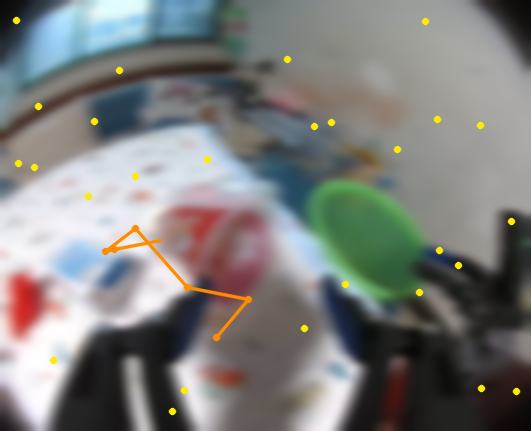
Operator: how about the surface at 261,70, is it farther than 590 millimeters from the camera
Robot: Yep.
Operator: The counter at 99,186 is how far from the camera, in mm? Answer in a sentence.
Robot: From the look of it, the counter at 99,186 is 285 millimeters from the camera.
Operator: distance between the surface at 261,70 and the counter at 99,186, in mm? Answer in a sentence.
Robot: Measured point to point, the surface at 261,70 and the counter at 99,186 are 1181 millimeters apart.
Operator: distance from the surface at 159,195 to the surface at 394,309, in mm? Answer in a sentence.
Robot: distance from the surface at 159,195 to the surface at 394,309 is roughly 761 millimeters
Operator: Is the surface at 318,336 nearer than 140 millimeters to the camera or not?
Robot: Nope.
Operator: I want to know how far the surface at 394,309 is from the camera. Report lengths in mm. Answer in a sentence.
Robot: Measured from the camera, the surface at 394,309 is 565 millimeters away.
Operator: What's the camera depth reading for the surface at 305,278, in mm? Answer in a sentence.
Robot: The camera depth at the surface at 305,278 is 243 millimeters.
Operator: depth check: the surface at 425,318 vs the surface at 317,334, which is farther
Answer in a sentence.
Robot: Given the surface at 425,318 and the surface at 317,334, the farther one from the lens is the surface at 425,318.
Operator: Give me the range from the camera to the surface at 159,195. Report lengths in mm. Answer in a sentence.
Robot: The range from the camera to the surface at 159,195 is 295 millimeters.
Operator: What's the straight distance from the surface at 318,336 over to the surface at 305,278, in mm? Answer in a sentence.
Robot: The estimated distance from the surface at 305,278 to the surface at 318,336 is 74 millimeters.
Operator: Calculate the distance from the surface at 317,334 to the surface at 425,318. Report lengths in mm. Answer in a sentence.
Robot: Between the surface at 317,334 and the surface at 425,318, the distance is 1188 millimeters.
